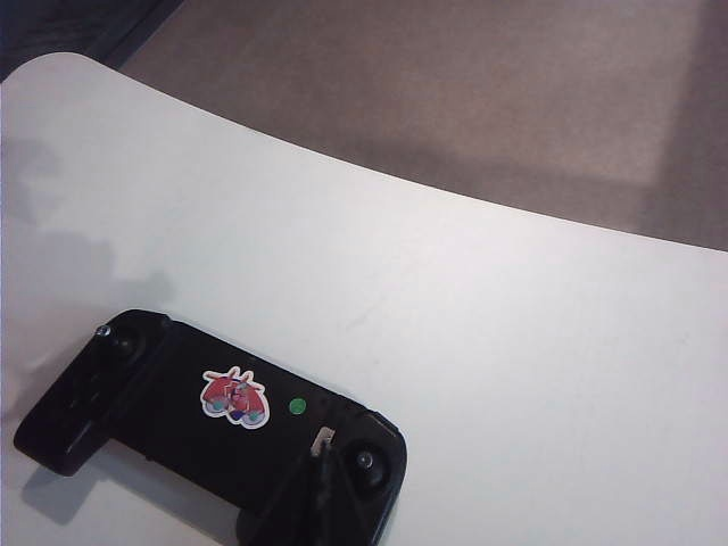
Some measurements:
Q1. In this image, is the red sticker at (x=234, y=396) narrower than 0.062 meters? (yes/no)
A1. yes

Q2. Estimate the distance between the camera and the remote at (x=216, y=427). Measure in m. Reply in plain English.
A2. Roughly 0.298 meters from the viewpoint.

